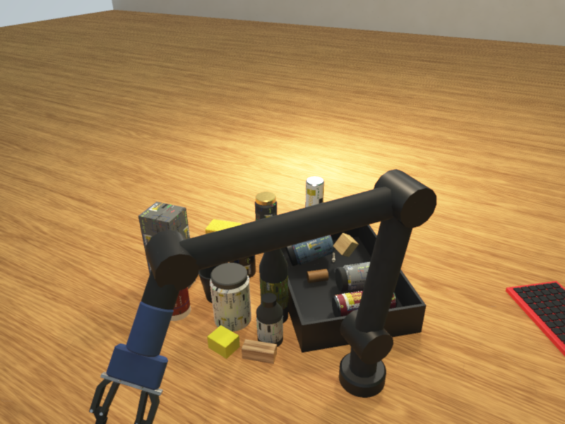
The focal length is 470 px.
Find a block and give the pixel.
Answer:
[259, 351]

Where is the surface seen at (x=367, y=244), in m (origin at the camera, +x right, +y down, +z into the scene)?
(0.224, 0.085, 1.238)

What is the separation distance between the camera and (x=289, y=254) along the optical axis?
1.149 meters

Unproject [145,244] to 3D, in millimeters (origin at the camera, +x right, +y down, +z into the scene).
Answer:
(-308, 72, 1053)

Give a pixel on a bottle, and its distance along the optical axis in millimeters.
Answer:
(270, 320), 920 millimeters

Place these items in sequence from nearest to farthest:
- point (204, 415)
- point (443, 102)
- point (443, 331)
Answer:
point (204, 415) < point (443, 331) < point (443, 102)

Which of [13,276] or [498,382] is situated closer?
[498,382]

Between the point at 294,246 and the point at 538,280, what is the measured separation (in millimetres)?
595

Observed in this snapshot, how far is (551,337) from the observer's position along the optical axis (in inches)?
37.77

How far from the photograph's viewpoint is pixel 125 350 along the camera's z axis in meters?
0.691

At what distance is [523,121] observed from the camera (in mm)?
2106

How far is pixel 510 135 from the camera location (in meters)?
1.960

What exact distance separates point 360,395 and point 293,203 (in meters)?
0.734

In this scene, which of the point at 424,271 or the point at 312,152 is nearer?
the point at 424,271

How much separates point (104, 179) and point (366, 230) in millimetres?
956

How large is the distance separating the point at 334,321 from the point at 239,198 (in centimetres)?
68.6

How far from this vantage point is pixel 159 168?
172.2 centimetres

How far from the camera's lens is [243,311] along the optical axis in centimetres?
98.0

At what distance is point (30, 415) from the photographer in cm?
83.0

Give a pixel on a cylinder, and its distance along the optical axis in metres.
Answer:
[317,275], 1.121 metres

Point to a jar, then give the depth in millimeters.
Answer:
(231,296), 946 millimeters
